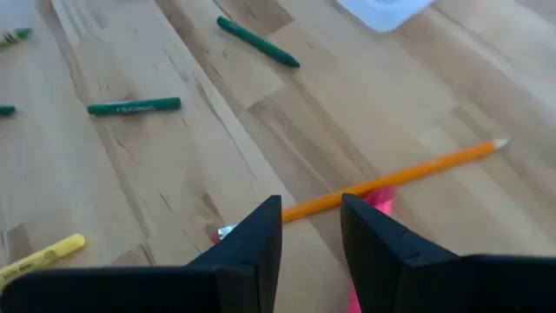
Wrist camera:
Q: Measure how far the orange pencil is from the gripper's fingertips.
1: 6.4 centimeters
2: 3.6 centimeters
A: 1
